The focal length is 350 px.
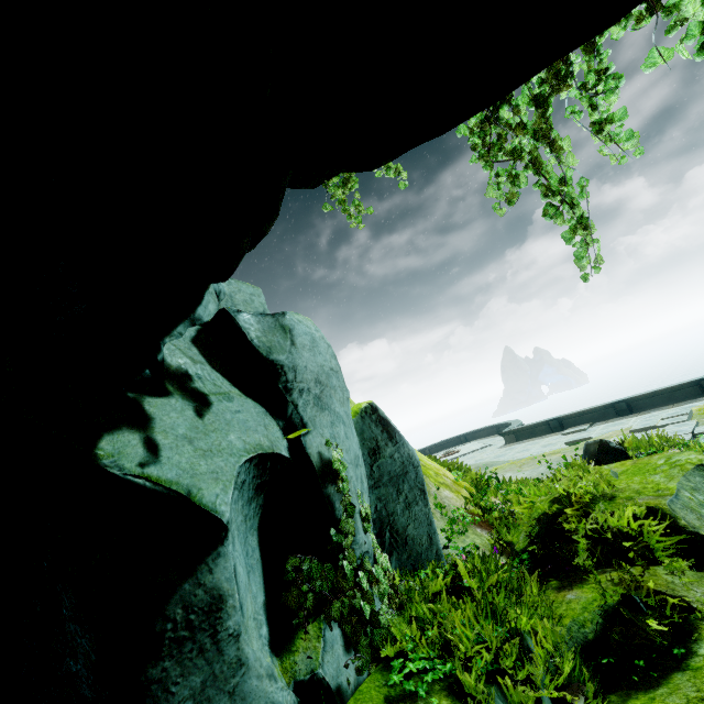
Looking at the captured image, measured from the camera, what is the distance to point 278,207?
464cm

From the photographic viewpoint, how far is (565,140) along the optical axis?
4242 millimetres

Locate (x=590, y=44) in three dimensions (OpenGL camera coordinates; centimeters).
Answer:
(276, 356, -408)

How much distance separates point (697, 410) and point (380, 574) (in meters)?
14.5

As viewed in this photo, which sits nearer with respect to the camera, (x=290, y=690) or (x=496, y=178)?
(x=290, y=690)

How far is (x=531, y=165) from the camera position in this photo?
447 centimetres

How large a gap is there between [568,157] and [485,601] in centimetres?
504

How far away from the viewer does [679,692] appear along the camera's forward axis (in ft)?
9.18

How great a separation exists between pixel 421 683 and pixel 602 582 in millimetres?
2467

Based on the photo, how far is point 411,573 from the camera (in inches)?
194

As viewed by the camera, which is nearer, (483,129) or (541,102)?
(541,102)

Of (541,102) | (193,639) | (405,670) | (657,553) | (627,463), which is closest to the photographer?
(193,639)

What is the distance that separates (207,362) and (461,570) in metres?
3.98

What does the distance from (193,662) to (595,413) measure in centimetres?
2339

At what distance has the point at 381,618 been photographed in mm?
3838

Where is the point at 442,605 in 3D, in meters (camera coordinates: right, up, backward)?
(1.01, -2.82, -3.92)

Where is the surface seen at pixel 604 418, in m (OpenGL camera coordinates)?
(14.32, -3.78, -19.97)

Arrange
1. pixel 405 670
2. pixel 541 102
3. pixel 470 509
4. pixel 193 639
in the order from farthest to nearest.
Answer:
1. pixel 470 509
2. pixel 541 102
3. pixel 405 670
4. pixel 193 639

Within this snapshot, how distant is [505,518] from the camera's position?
679cm

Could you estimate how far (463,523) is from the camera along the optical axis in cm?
672

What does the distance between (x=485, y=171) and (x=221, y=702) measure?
20.3 feet

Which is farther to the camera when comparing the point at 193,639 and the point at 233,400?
the point at 233,400

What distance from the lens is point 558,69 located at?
4152mm
